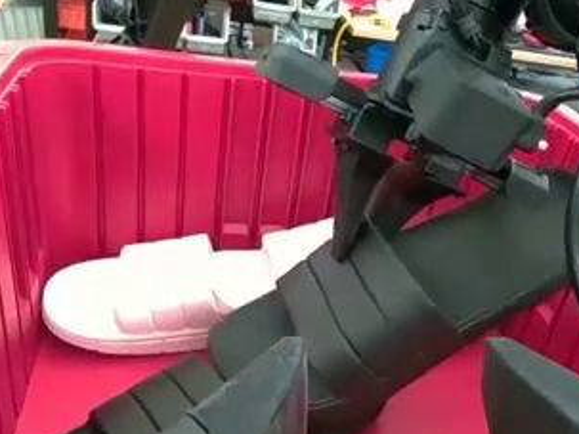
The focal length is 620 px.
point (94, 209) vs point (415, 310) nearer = point (415, 310)
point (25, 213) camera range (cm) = 43.2
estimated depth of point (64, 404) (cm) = 42.1
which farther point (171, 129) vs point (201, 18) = point (201, 18)
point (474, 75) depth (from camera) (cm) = 29.7
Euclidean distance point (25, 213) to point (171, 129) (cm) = 12.9
